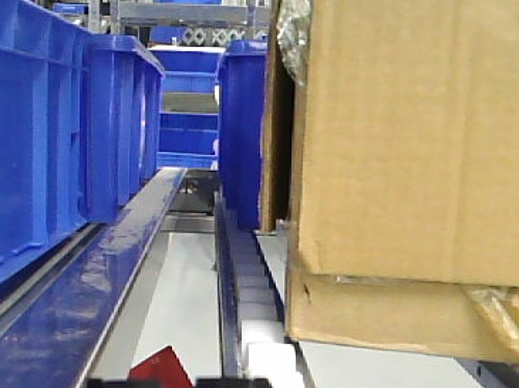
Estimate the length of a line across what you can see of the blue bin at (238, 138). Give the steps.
Actual span ≈ 15.2 cm
Edge pixels: (235, 209), (243, 41)
Span in the image = √((243 - 235)² + (209 - 41)²) = 168 px
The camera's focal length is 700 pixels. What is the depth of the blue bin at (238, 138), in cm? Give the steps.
Distance from the camera = focal length · actual span / span in the image = 700 · 15.2 / 168 = 63.3 cm
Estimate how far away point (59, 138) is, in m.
0.50
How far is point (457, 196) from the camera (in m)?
0.30
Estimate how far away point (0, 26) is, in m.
0.37
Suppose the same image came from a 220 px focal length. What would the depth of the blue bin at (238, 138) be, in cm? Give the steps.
Distance from the camera = focal length · actual span / span in the image = 220 · 15.2 / 168 = 19.9 cm
